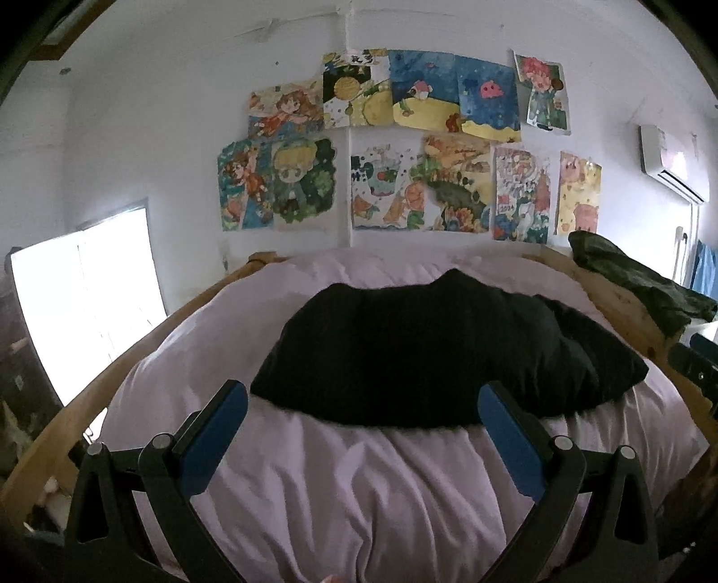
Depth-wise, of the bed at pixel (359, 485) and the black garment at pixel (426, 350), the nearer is the bed.
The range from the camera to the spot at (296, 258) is 83.3 centimeters.
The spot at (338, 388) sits 27.5 centimeters from the camera.
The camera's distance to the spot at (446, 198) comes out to 92.5 centimeters.
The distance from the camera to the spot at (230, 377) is 32.9 centimeters.
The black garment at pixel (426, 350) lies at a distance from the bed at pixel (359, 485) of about 16.1 centimeters.
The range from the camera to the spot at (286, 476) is 23.1 centimeters.
